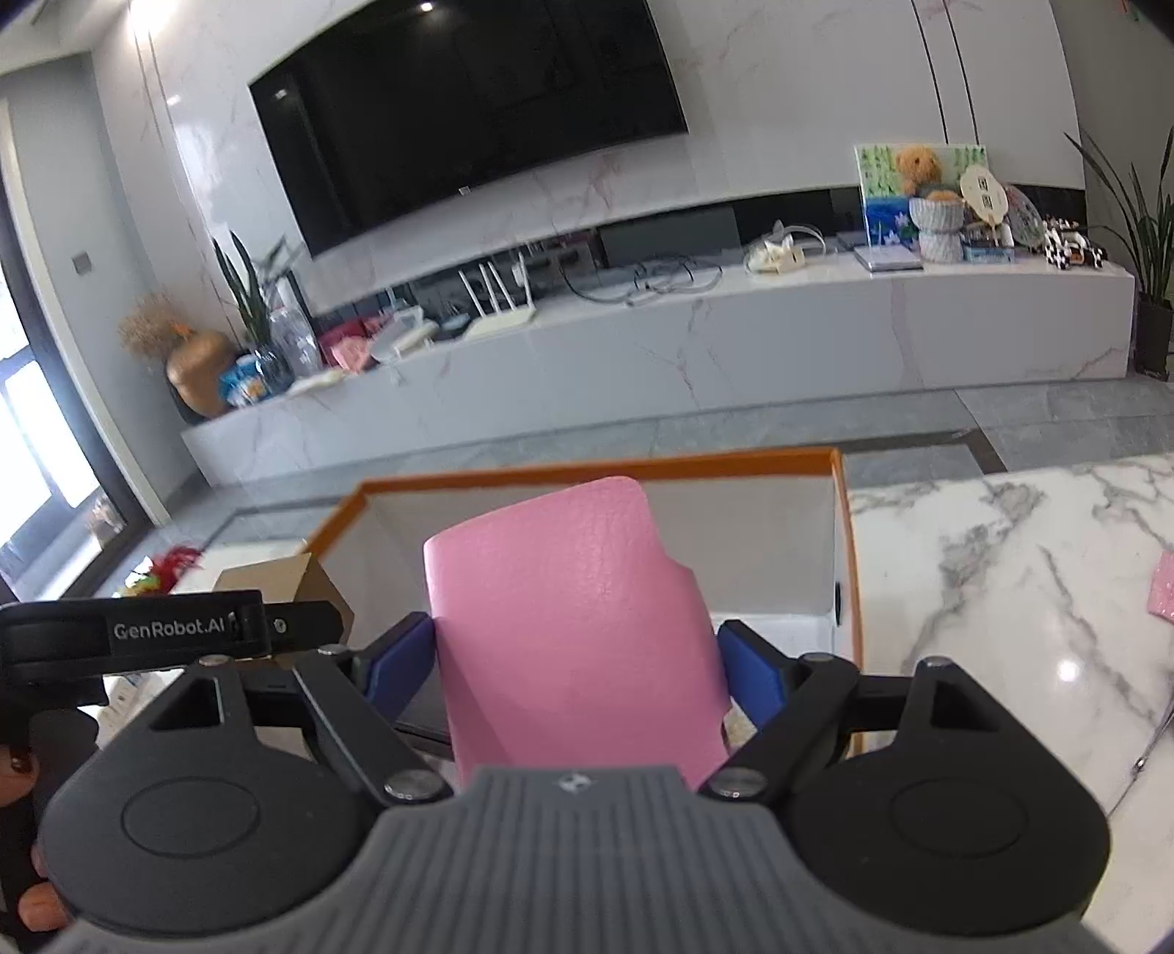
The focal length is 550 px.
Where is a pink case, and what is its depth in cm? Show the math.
Location: (577, 643)
Edge pixels: (440, 669), (710, 622)
Span in the image = sqrt((710 - 440)^2 + (669 - 622)^2) = 274 px
Actual span: about 6.4 cm
Depth = focal length * actual span / span in the image = 550 * 6.4 / 274 = 12.8 cm
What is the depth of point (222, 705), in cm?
6.5
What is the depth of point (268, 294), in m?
1.63
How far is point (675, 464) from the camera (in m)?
0.26
